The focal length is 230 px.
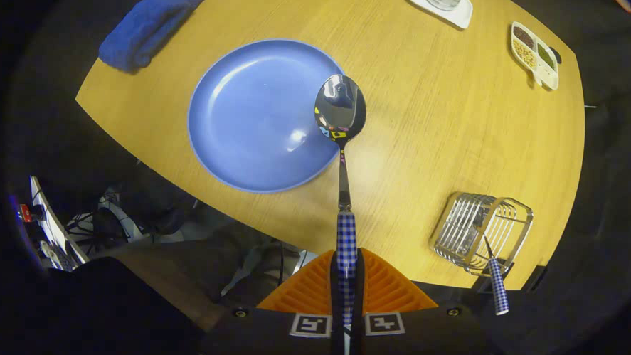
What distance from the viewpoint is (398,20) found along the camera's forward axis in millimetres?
271

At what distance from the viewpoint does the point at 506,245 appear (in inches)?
10.81

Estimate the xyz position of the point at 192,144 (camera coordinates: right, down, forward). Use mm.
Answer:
(-156, -44, 262)

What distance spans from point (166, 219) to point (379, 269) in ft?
2.318

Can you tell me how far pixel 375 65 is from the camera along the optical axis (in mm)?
279

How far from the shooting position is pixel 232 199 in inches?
11.91

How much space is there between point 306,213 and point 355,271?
180 millimetres

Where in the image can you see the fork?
[495,280]

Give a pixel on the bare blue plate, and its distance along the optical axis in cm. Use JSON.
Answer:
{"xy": [251, 117], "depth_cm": 28.4}

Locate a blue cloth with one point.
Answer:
(148,30)

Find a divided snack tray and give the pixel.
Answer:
(534,54)

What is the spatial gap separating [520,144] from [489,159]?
0.260ft

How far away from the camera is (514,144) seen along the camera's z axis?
0.872 feet

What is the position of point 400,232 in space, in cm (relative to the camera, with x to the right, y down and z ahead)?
(11.0, 8.7, 28.8)

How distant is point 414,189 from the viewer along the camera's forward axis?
11.18 inches

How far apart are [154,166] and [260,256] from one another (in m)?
0.718

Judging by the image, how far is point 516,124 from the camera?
0.865 ft

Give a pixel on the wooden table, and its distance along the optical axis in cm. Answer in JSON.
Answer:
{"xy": [443, 109], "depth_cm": 27.5}

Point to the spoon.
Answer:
(341, 109)

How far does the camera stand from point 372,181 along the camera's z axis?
0.287 metres
